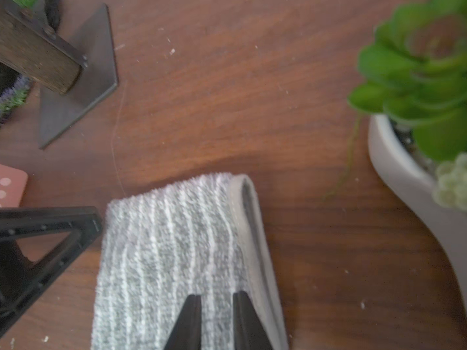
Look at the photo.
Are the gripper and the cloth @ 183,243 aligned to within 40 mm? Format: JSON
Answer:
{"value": true}
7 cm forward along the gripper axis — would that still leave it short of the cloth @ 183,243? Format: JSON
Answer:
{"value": false}
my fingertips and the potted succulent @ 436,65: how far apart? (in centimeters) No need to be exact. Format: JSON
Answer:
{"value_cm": 11}
